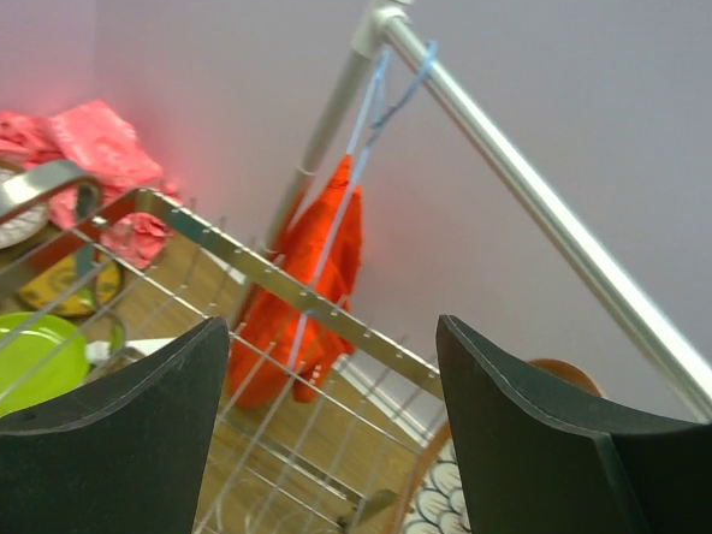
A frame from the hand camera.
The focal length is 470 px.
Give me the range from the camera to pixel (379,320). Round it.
About 76 centimetres.

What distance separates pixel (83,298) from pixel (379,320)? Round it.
About 45 centimetres.

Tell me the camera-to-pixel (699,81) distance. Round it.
About 43 centimetres.

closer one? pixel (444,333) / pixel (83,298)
Pixel (444,333).

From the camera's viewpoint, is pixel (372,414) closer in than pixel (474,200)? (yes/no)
No.

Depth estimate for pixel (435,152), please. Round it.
About 59 centimetres.

